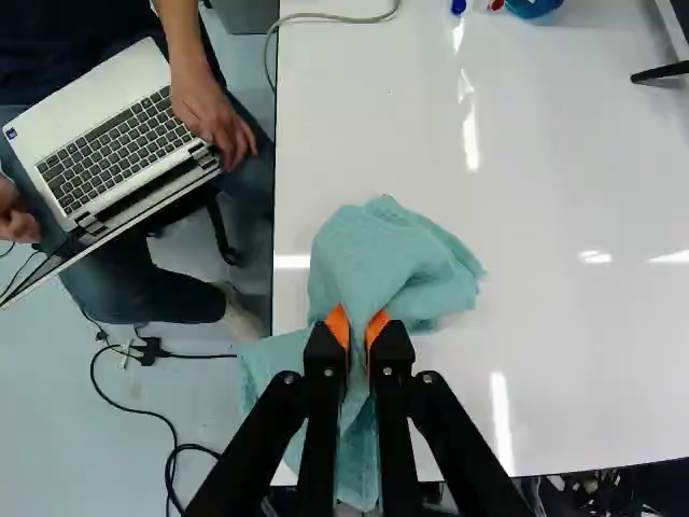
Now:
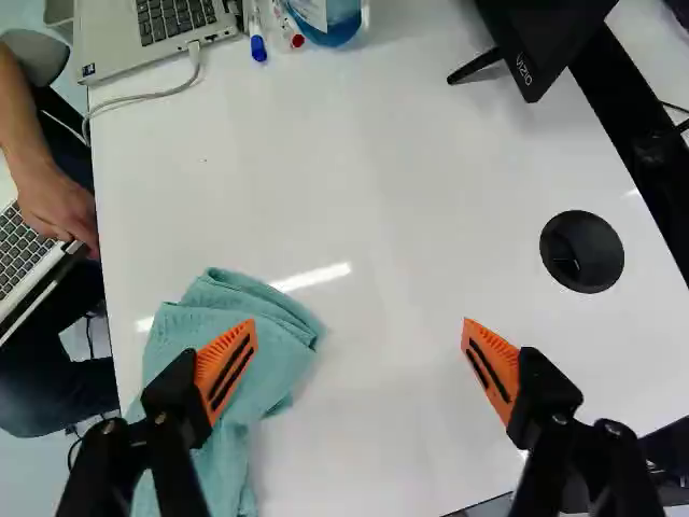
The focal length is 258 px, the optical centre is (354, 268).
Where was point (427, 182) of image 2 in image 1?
[603, 164]
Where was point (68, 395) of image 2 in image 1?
[147, 294]
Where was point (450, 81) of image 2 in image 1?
[633, 79]
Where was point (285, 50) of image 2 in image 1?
[483, 10]
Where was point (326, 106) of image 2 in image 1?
[514, 69]
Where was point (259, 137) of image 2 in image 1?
[446, 82]
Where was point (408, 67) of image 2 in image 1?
[596, 55]
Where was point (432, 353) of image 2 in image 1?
[584, 322]
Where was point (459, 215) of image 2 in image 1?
[628, 202]
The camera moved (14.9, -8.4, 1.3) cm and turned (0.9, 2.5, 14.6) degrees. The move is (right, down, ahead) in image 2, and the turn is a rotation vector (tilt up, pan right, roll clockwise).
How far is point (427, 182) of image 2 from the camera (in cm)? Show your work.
Same point in image 1: (603, 164)
Lens distortion: small
Corrected for the turn = (603, 164) rotated by (-0.9, -2.5, -14.6) degrees = (549, 117)
Shift in x = 549 − 427 = 122 px
Pixels from centre = 549 − 354 = 195 px
Depth = (focal length × move right − pixels from centre × move ahead) ÷ shift = (258 × 14.9 − 195 × 1.3) ÷ 122 = (3844.2 − 253.5) ÷ 122 = 3590.7 ÷ 122 = 29.4 cm
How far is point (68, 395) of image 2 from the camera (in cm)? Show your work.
Same point in image 1: (147, 294)
Lens distortion: too large to triangulate
Depth ≈ 48.5 cm
